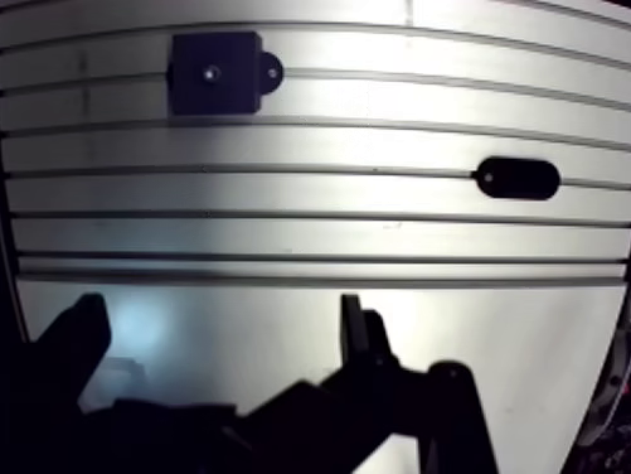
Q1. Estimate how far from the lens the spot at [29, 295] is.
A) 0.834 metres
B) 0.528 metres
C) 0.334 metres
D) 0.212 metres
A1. B) 0.528 metres

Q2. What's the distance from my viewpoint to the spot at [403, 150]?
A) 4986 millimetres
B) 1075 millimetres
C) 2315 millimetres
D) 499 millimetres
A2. D) 499 millimetres

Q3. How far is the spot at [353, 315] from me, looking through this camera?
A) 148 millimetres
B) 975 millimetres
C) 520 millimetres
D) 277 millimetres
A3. A) 148 millimetres

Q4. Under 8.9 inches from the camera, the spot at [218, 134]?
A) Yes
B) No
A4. B) No

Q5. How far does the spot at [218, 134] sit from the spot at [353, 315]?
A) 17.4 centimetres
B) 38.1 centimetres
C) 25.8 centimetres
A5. B) 38.1 centimetres

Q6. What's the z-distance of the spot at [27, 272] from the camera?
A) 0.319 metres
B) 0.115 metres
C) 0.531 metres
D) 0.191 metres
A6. C) 0.531 metres

